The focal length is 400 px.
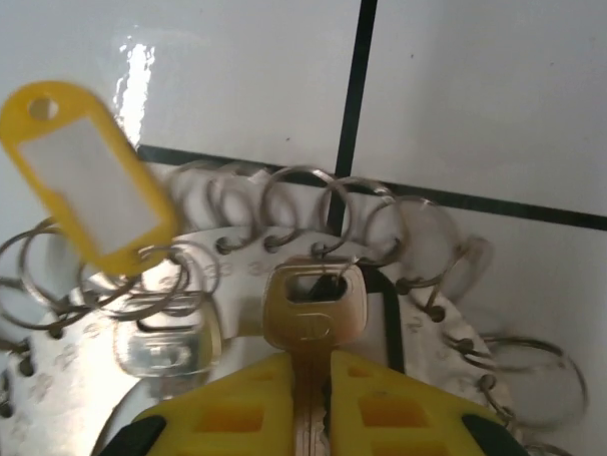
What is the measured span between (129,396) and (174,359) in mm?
15

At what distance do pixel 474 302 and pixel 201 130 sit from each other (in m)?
0.082

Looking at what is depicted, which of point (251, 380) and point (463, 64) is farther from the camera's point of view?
point (463, 64)

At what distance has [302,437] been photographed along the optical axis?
92mm

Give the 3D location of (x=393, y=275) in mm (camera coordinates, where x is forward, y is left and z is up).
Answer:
(101, -23, -12)

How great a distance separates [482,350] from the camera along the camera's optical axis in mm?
103

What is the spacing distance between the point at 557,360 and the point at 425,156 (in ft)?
0.219

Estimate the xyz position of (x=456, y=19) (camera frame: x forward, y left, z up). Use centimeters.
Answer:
(9.6, -3.7, 5.1)

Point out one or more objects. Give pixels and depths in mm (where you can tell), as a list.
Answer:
- small wire ring (329, 219)
- flat metal keyring (74, 376)
- silver key (164, 346): 99 mm
- yellow tag (88, 175): 93 mm
- brass key (309, 320): 94 mm

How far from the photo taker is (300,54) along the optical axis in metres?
0.095

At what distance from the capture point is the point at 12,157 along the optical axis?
0.292ft

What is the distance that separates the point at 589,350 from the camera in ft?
0.351

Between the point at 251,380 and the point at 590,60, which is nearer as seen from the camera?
the point at 251,380

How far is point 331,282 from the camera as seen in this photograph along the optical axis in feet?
0.314

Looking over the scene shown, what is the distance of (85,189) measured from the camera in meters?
0.094

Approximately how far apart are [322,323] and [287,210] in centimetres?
2.8

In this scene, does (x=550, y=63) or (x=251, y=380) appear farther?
(x=550, y=63)

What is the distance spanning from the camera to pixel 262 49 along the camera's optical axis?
9.4 centimetres
